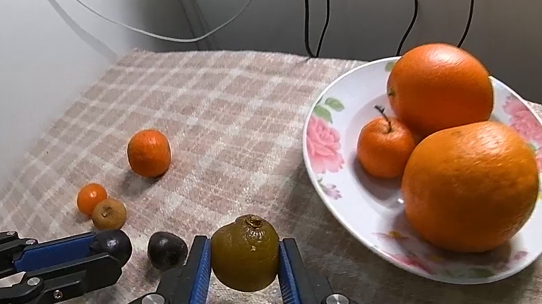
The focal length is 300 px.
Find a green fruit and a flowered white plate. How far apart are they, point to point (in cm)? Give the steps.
Green fruit: at (245, 248), depth ≈ 11.6 cm
Flowered white plate: at (367, 204), depth ≈ 14.6 cm
Offset across the image ≈ 6.7 cm
Depth offset = 14.6 - 11.6 = 3.0 cm
Total distance = √(offset across the image² + depth offset²) = √(6.7² + 3.0²) = 7.3 cm
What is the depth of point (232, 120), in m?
0.256
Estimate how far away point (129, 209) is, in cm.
22.1
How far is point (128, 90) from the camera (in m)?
0.358
